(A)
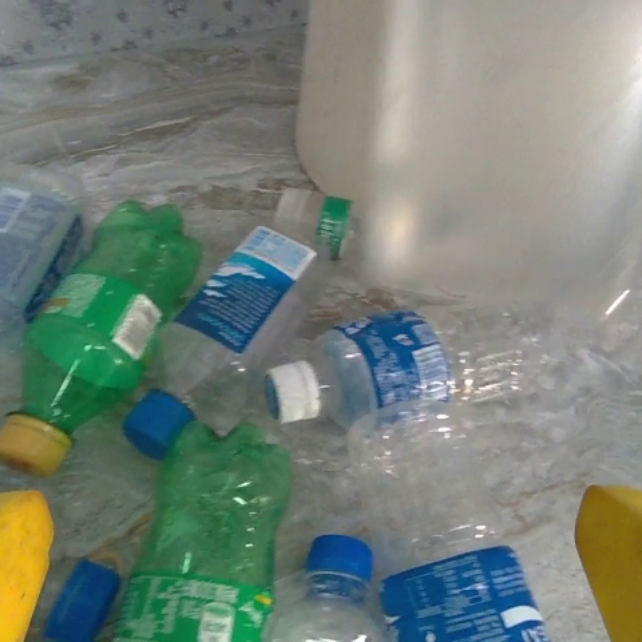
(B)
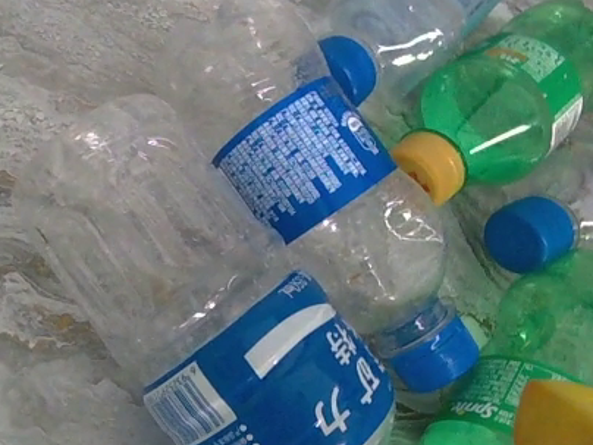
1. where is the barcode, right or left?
left
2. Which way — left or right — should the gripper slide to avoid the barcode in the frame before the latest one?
right
